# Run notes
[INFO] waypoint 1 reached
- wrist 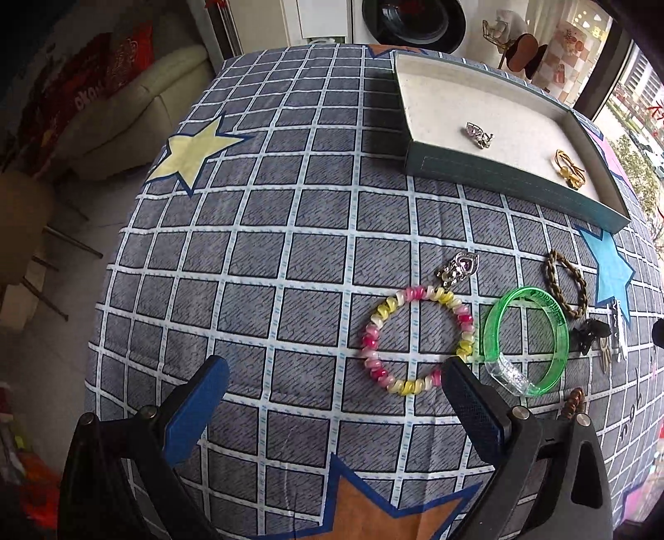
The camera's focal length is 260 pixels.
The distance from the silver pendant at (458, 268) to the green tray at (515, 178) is 9.5 cm.
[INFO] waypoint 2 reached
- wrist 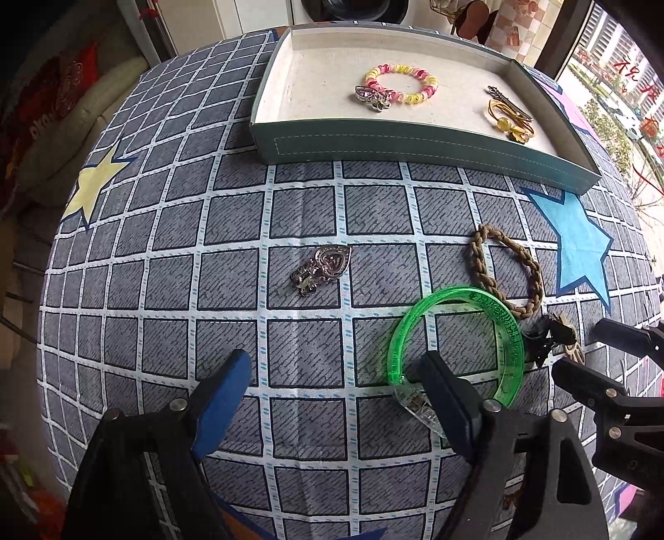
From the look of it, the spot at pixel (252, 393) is 11.5 cm from the camera.
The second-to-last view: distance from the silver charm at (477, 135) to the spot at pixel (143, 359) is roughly 34.8 cm
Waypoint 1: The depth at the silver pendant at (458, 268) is 15.4 cm.
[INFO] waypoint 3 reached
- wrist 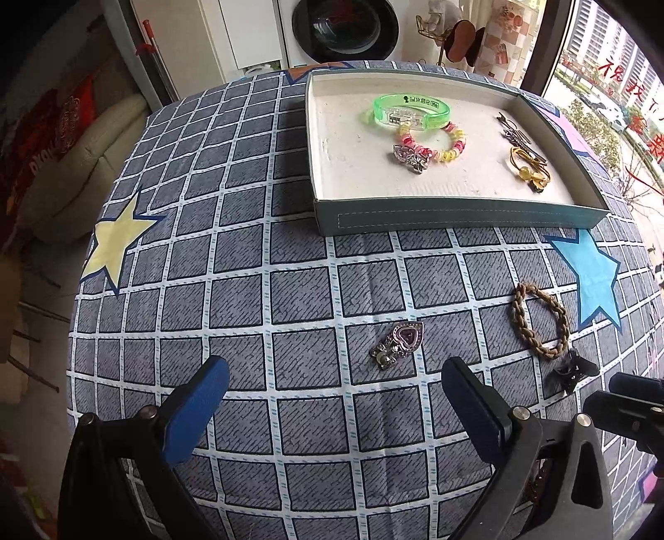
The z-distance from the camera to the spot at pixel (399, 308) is 14.6 cm.
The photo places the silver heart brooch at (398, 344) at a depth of 13.4 cm.
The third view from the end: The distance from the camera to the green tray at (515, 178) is 15.3 cm.
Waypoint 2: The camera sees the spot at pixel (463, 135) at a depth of 11.9 cm.
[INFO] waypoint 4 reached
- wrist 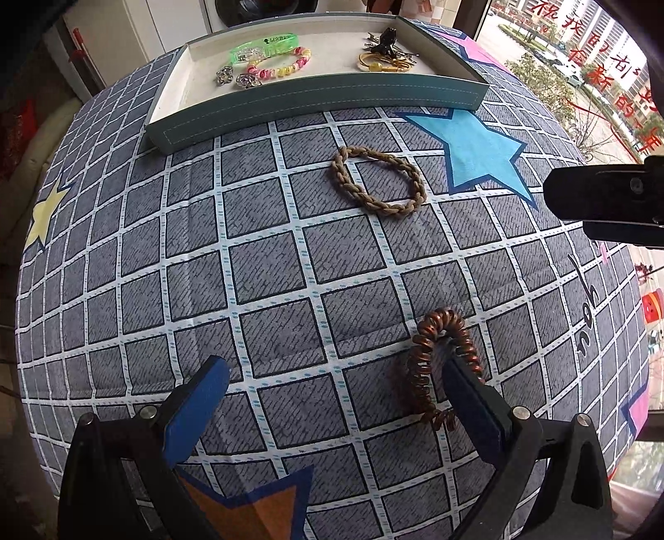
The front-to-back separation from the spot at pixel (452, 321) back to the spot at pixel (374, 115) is 4.8 cm.
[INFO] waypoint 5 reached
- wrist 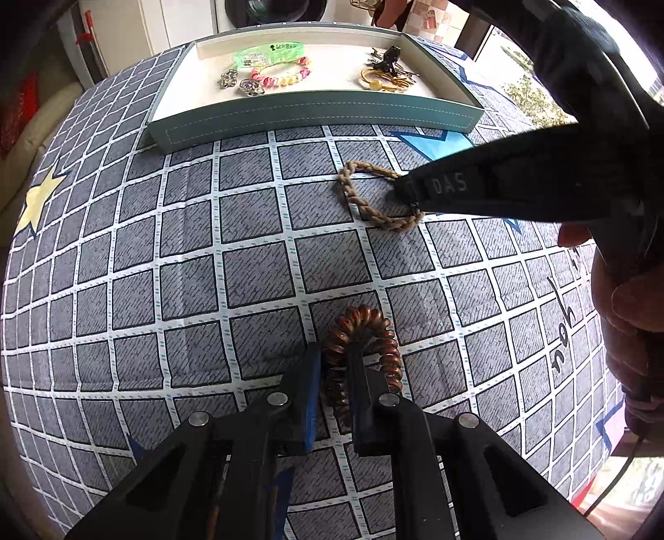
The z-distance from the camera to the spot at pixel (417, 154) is 17.8 cm.
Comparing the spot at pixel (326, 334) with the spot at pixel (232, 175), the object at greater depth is the spot at pixel (232, 175).
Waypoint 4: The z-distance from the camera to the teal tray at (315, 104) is 15.4 cm.
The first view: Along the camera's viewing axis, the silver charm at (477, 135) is 18.7 cm out.
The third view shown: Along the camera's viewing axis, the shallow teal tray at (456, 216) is 15.2 cm out.
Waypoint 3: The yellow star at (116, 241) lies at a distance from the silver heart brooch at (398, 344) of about 26.8 cm.
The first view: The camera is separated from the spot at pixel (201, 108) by 24.3 cm.
